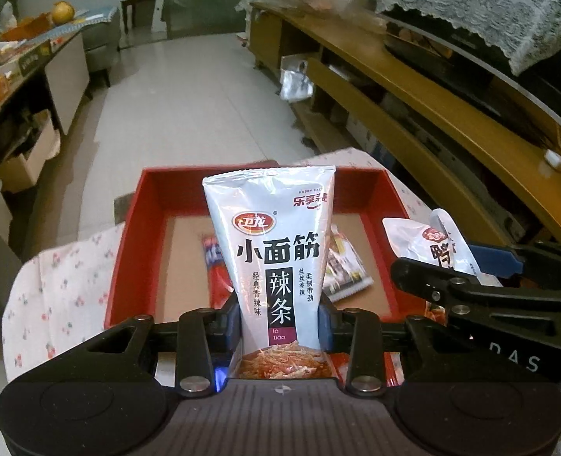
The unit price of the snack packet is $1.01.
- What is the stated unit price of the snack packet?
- The stated unit price is $1.01.
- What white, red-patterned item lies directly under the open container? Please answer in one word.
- Cloth
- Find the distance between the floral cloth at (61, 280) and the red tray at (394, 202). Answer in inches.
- 15.4 inches
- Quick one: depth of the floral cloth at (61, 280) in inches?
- 10.2 inches
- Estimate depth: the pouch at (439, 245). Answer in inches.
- 6.3 inches
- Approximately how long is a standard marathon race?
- About 42.2 kilometres
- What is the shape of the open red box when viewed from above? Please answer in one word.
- Rectangular
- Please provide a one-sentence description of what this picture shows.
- A black gripper holds a white and red snack packet with Chinese lettering above an open red box containing other items, which rests on a patterned cloth in an indoor room.
